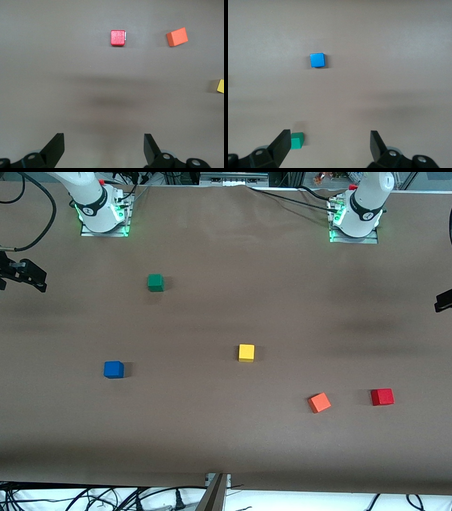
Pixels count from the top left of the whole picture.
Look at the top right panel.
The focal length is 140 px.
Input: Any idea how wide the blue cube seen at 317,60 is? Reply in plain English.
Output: The real-world width of the blue cube seen at 317,60 is close to 52 millimetres.
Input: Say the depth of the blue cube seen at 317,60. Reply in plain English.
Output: The estimated depth of the blue cube seen at 317,60 from the camera is 507 millimetres.
